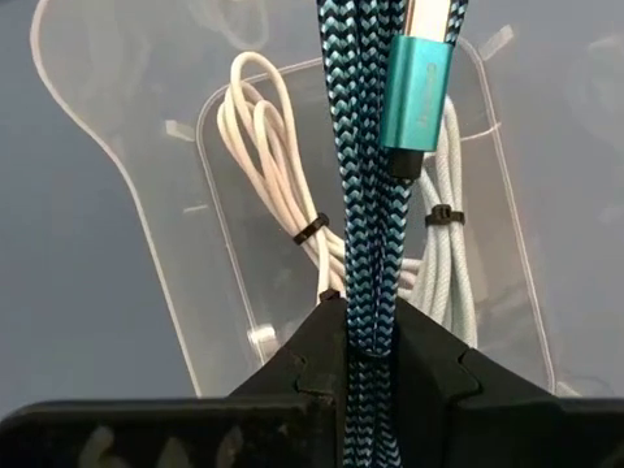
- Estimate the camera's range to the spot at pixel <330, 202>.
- around 18.9 cm
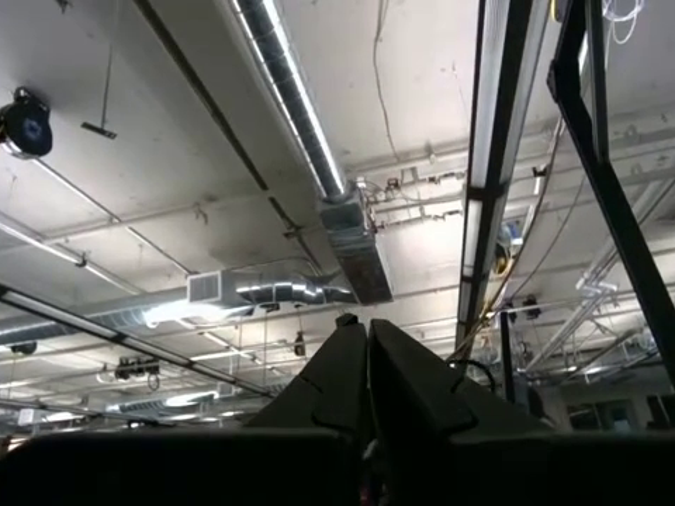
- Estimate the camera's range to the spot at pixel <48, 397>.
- around 444.8 cm
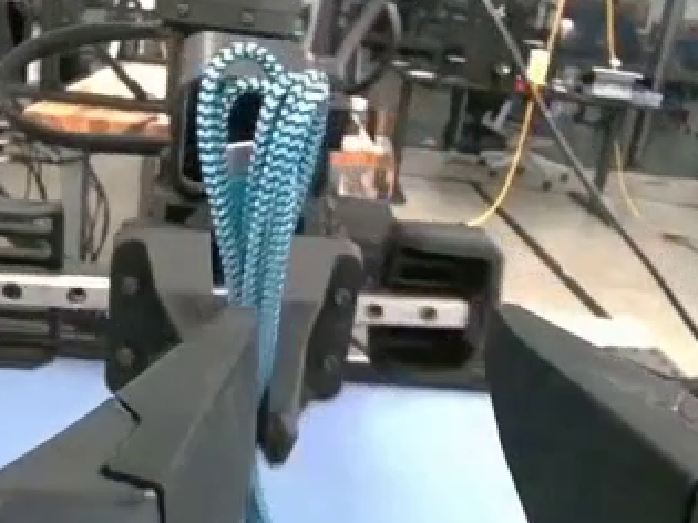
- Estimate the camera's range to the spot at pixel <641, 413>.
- around 7.3 cm
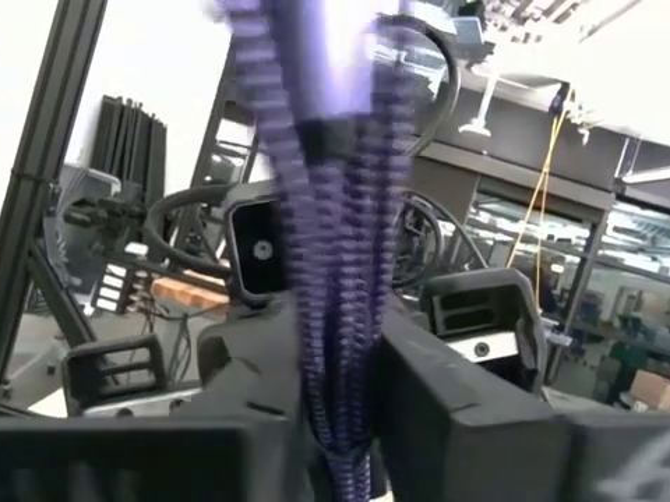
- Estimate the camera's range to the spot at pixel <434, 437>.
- around 6.7 cm
